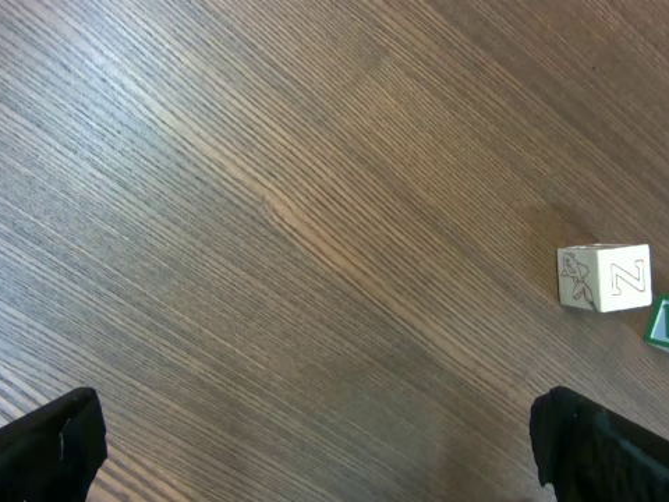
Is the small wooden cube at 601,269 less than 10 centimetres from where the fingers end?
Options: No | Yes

No

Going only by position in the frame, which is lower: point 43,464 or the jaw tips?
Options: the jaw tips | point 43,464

point 43,464

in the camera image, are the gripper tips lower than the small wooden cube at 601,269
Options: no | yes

yes

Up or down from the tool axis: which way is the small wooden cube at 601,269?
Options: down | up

down

